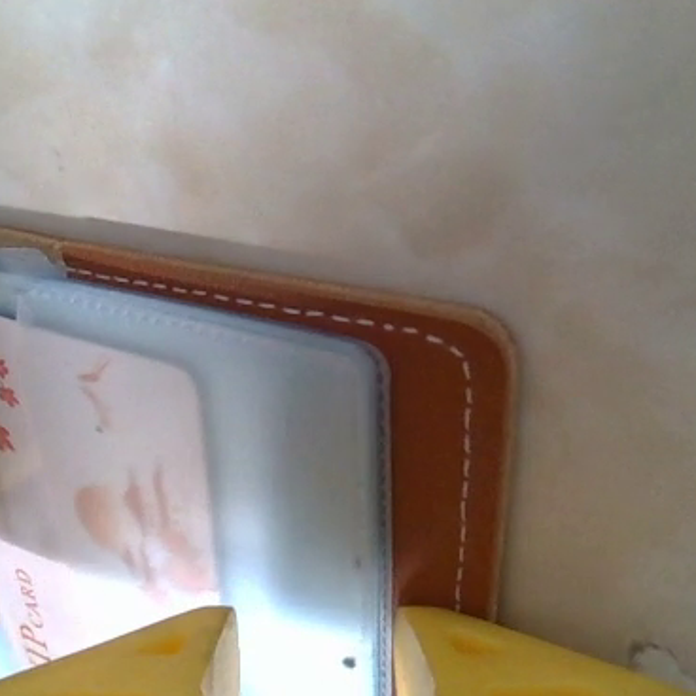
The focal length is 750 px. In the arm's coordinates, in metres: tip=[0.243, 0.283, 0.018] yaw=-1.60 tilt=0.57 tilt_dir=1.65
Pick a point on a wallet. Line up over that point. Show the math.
Wallet: pixel (157, 435)
Spot straight below the gripper: (331, 627)
Gap right in the image ≈ -0.025 m
Gap up in the image ≈ 0.022 m
Image right, in the arm's axes = (cos(yaw), sin(yaw)) = (cos(-1.60), sin(-1.60)) = (-0.029, -1.000)
Image up, in the arm's axes = (-sin(yaw), cos(yaw)) = (1.000, -0.029)
Move = gap right × image right + gap up × image up = -0.025 × (-0.029, -1.000) + 0.022 × (1.000, -0.029) = (0.023, 0.024) m
Goal = tip + move = (0.243, 0.283) + (0.023, 0.024) = (0.266, 0.307) m
Distance to move = √(0.023² + 0.024²) = 0.033 m
Lined up already (within 0.02 m)? 0.033 ≥ 0.02, so no
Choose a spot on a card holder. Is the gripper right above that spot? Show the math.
Card holder: pixel (443, 356)
Spot straight below the gripper: (331, 627)
Gap right in the image ≈ 0.011 m
Gap up in the image ≈ 0.040 m
Image right, in the arm's axes = (cos(yaw), sin(yaw)) = (cos(-1.60), sin(-1.60)) = (-0.029, -1.000)
Image up, in the arm's axes = (-sin(yaw), cos(yaw)) = (1.000, -0.029)
Move = gap right × image right + gap up × image up = 0.011 × (-0.029, -1.000) + 0.040 × (1.000, -0.029) = (0.040, -0.012) m
Goal = tip + move = (0.243, 0.283) + (0.040, -0.012) = (0.283, 0.271) m
Distance to move = √(0.040² + (-0.012)²) = 0.042 m
Lined up (within 0.02 m)? 0.042 ≥ 0.02, so no
